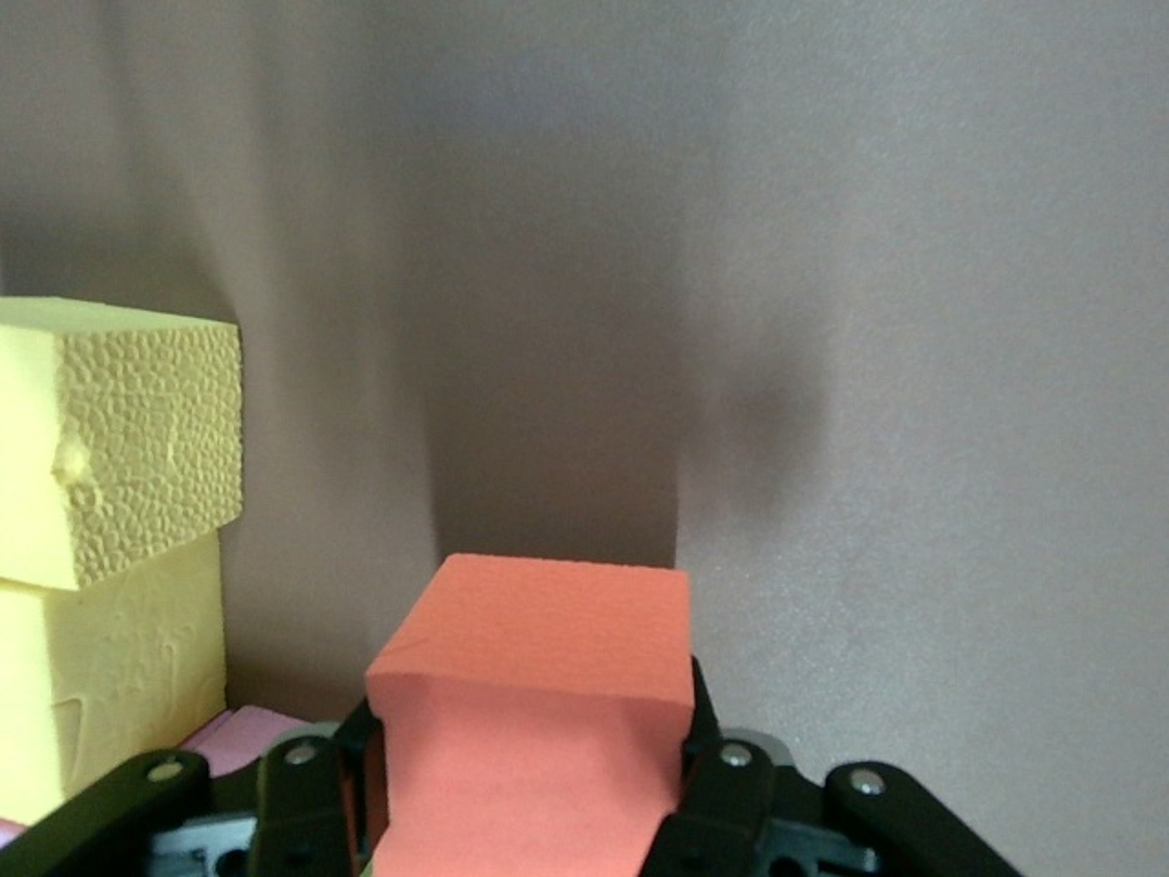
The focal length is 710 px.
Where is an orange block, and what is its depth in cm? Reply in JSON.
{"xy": [530, 689], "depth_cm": 12.0}
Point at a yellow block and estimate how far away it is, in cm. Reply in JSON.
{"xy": [119, 397], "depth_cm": 16.3}
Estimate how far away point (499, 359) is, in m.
0.189
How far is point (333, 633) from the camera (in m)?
0.215
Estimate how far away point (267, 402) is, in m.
0.204
